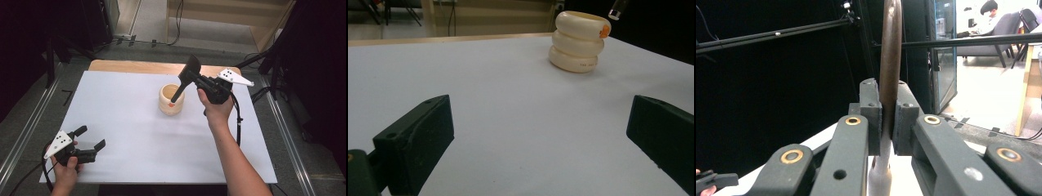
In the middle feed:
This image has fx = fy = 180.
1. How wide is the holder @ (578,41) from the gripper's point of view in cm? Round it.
10 cm
